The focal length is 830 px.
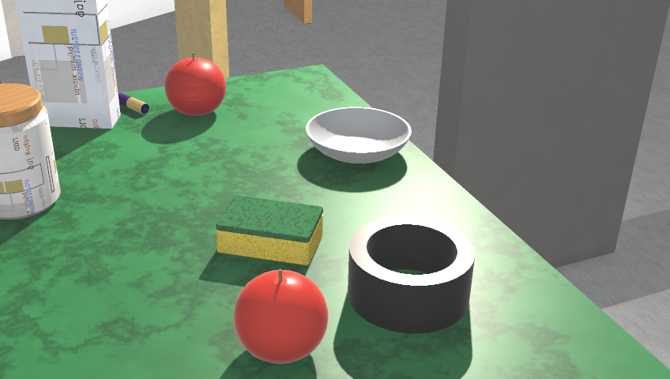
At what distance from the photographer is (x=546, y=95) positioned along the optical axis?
2074 millimetres

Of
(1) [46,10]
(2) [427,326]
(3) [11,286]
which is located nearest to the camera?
(2) [427,326]

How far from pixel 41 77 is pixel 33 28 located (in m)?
0.06

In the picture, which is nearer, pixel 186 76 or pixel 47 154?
pixel 47 154

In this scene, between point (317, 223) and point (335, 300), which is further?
point (317, 223)

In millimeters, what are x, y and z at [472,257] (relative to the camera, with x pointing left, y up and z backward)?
(-114, -56, -689)

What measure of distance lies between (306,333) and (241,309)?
52 mm

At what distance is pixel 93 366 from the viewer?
63.5cm

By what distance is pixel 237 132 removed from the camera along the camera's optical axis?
3.262 ft

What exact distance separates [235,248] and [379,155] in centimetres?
21.5

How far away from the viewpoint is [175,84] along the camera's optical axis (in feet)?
3.26

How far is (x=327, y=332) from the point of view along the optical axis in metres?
0.68

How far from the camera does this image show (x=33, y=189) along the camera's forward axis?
80.5 cm

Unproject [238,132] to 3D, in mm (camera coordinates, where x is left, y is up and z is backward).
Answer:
(115, 68, -994)

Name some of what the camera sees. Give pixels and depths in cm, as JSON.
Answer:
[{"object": "battery", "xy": [133, 103], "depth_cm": 103.2}, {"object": "sponge", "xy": [270, 230], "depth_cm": 74.9}, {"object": "bowl", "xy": [358, 134], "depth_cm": 98.3}]

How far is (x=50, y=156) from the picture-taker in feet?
2.68

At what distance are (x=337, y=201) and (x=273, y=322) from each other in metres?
0.27

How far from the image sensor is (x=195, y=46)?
7.444 ft
